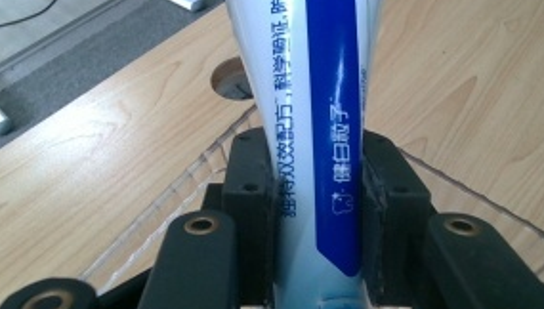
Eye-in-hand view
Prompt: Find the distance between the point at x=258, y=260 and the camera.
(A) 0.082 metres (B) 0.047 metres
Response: (A) 0.082 metres

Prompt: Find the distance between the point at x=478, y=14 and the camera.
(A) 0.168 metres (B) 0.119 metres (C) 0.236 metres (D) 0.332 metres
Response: (D) 0.332 metres

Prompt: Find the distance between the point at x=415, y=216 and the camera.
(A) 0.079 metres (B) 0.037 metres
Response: (A) 0.079 metres

